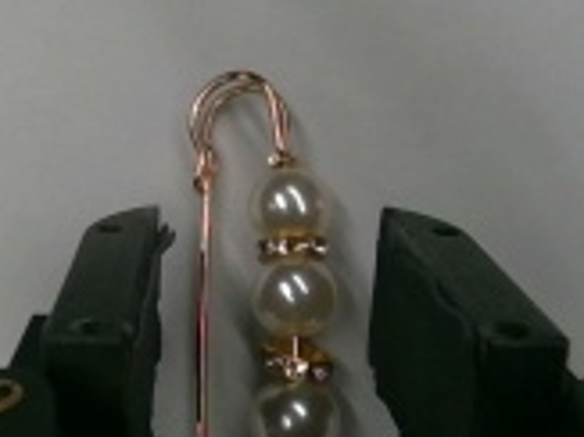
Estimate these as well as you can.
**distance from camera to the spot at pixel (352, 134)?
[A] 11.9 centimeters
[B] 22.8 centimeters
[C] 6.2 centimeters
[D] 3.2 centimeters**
A

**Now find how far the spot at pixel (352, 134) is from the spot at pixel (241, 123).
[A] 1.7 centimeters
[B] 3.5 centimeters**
A

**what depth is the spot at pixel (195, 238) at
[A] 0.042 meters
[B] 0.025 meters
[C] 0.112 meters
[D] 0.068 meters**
C

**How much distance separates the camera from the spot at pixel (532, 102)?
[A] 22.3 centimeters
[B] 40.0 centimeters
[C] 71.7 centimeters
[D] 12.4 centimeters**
D

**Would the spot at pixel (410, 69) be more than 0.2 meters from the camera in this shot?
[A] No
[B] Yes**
A

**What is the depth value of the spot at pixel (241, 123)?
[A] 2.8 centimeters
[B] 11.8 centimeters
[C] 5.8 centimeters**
B

